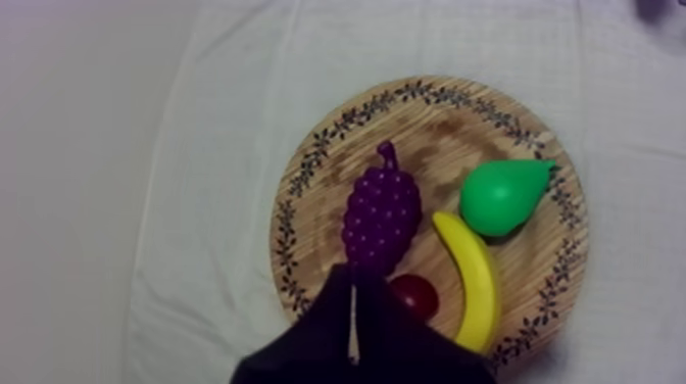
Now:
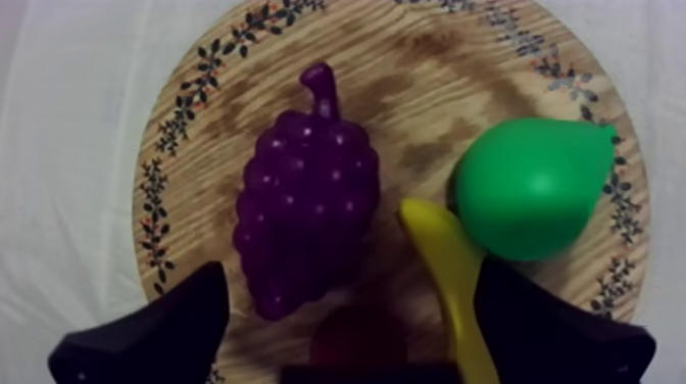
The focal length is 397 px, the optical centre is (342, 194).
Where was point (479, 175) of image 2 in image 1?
[467, 191]
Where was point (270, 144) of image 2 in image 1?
[362, 183]
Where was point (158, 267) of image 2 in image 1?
[286, 265]
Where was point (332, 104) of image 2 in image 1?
[394, 162]
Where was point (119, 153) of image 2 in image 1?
[259, 198]
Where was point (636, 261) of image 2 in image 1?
[580, 240]
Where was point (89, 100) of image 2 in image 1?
[233, 164]
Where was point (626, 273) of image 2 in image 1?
[574, 247]
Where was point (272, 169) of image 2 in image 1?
[364, 195]
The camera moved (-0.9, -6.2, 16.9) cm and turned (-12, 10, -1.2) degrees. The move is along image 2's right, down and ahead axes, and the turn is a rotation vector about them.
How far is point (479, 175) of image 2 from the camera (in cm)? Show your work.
Same point in image 1: (467, 191)
Lens distortion: small
With the camera's turn undone = (467, 191) rotated by (12, -10, 1.2) degrees = (397, 110)
Shift in x = 397 − 479 = -82 px
Pixels from centre = 397 − 342 = 55 px
Depth = (focal length × move right − pixels from centre × move ahead) / shift = (397 × (-0.9) − 55 × 16.9) / (-82) = (-357.3 − 929.5) / (-82) = -1286.8 / (-82) = 15.7 cm
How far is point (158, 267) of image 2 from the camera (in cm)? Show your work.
Same point in image 1: (286, 265)
Lens distortion: too large to triangulate
Depth by eye ≈ 24.6 cm
